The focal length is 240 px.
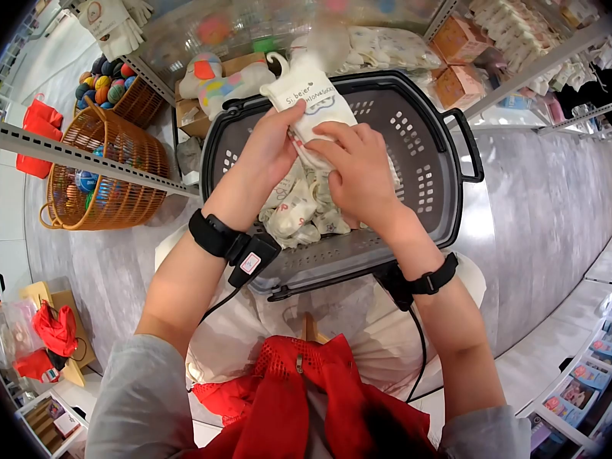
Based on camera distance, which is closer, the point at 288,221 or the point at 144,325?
the point at 144,325

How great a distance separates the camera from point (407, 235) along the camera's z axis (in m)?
0.249

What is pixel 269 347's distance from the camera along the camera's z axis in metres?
0.349

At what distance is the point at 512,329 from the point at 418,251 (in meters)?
1.156

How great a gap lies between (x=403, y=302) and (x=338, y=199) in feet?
0.534

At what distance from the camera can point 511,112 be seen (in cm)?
63.2

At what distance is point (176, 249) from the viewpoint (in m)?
0.240

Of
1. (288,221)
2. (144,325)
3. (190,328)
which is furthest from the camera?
(288,221)

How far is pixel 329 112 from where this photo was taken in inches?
10.19

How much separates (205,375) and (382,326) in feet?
1.050

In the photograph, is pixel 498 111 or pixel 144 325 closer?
pixel 144 325

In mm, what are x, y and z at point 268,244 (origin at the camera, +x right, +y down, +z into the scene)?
(-39, 16, 245)

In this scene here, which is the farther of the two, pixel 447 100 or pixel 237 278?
pixel 447 100

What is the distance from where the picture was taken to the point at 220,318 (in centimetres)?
31.0

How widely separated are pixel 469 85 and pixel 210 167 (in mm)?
802

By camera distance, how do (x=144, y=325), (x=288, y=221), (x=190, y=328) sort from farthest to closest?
(x=288, y=221)
(x=190, y=328)
(x=144, y=325)

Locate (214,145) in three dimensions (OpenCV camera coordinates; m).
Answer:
(-0.175, -0.157, 0.403)

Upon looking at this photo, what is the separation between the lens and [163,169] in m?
0.556

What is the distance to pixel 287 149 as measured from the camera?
0.283 metres

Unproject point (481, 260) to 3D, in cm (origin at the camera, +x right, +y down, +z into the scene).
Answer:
(73.6, 13.7, 78.9)

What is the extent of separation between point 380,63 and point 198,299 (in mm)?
625

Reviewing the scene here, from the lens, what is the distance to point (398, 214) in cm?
25.0

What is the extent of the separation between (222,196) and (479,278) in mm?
382
